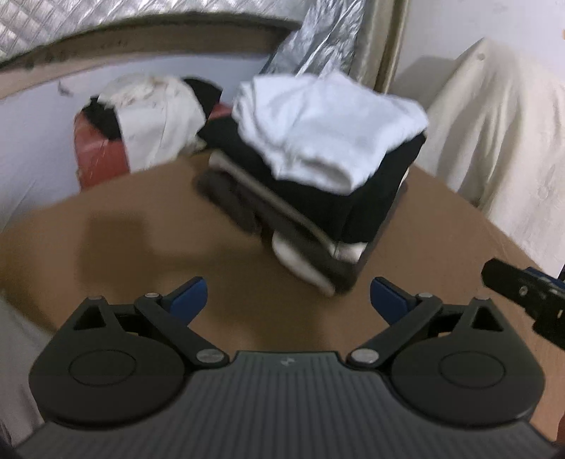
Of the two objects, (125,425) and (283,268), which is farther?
(283,268)

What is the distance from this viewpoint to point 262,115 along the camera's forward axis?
357mm

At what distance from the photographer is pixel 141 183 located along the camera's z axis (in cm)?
45.0

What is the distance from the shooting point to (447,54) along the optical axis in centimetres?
85.7

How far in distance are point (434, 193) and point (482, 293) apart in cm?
31.7

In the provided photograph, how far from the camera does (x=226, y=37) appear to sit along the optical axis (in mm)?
660

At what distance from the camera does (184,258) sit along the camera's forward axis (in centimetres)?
36.0

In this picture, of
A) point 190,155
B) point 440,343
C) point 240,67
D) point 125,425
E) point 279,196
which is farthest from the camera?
point 240,67

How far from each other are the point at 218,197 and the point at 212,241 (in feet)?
0.26

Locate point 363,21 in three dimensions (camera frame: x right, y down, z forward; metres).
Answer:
(0.327, -0.896, 0.799)

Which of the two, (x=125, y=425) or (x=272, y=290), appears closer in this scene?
(x=125, y=425)

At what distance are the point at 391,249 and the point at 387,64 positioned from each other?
1029 mm

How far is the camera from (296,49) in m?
0.83

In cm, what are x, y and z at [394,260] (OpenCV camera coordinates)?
(19.1, 4.6, 43.0)

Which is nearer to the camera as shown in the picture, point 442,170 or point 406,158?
point 406,158

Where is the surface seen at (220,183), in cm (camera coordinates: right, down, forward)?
(-10.4, -8.1, 40.7)

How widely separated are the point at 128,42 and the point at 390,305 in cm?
81.2

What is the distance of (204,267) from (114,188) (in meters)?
0.27

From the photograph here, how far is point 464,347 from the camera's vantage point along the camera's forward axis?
0.06 meters

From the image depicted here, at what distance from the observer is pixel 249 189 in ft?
1.22

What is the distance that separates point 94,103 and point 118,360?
2.159ft

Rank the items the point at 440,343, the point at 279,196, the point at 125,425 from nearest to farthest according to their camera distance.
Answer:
the point at 125,425
the point at 440,343
the point at 279,196

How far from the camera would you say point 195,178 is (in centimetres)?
48.4
